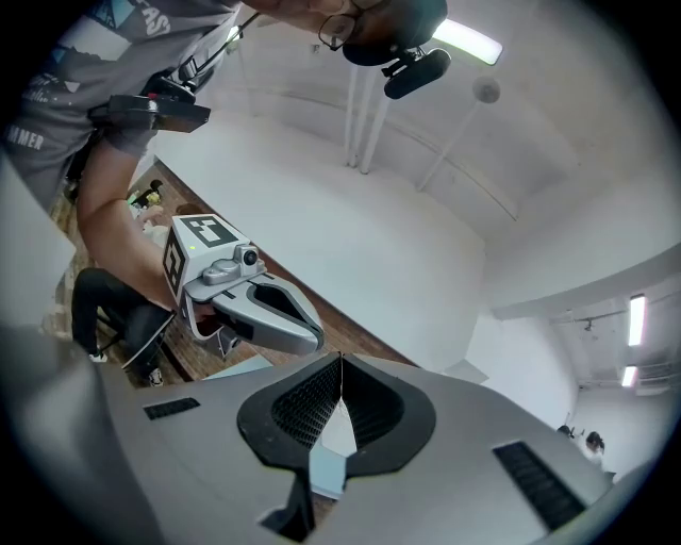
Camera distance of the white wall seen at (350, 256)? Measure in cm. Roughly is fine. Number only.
132
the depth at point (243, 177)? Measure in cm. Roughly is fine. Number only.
147
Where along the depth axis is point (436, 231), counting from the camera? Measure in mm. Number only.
1522
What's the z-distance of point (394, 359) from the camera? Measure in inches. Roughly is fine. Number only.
49
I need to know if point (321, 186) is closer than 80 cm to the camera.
no
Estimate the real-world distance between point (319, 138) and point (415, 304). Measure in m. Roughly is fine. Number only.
2.29
